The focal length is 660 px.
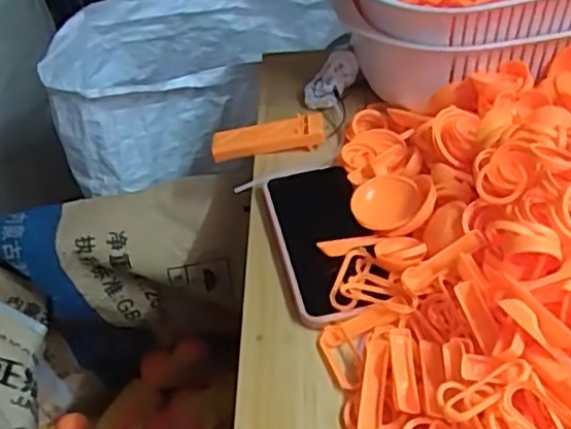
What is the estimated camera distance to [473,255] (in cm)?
44.6

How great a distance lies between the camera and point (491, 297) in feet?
1.343

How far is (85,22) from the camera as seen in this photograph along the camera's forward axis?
2.940ft

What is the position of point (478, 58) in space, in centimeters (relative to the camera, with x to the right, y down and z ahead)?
(17.3, -13.9, 58.0)

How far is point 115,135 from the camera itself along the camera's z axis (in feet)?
2.667

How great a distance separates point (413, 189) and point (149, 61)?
0.604 metres

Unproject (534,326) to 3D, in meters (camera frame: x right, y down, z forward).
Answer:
(0.141, 0.063, 0.373)

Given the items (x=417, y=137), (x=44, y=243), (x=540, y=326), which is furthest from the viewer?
(x=44, y=243)

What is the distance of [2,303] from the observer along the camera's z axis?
769 millimetres

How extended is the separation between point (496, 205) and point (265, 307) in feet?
0.613

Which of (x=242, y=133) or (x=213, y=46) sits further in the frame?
(x=213, y=46)

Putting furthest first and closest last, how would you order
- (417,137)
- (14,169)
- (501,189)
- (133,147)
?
(14,169) > (133,147) > (417,137) > (501,189)

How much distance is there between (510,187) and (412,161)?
0.378ft

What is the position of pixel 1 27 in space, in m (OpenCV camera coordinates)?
(-0.476, -0.315, 1.105)

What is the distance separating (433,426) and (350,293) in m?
0.119

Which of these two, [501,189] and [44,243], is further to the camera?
[44,243]

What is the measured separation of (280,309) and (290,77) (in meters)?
0.379

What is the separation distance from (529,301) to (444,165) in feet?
0.551

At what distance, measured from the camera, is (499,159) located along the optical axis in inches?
18.67

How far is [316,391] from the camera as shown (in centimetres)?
44.8

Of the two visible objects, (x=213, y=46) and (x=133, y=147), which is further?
(x=213, y=46)

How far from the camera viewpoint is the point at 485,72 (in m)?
0.592

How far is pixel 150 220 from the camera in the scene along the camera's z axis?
70.7 centimetres
